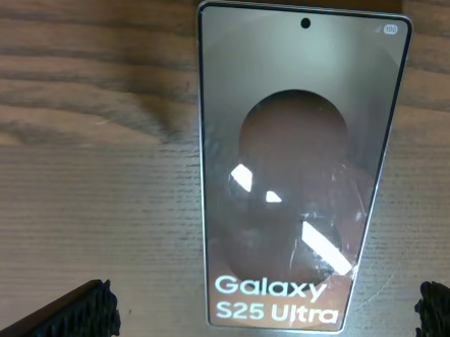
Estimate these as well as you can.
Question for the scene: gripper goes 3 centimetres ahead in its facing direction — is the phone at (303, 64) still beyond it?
Yep
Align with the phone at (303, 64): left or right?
right
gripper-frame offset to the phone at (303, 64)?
1.2 centimetres to the right, 5.8 centimetres up, 5.7 centimetres forward
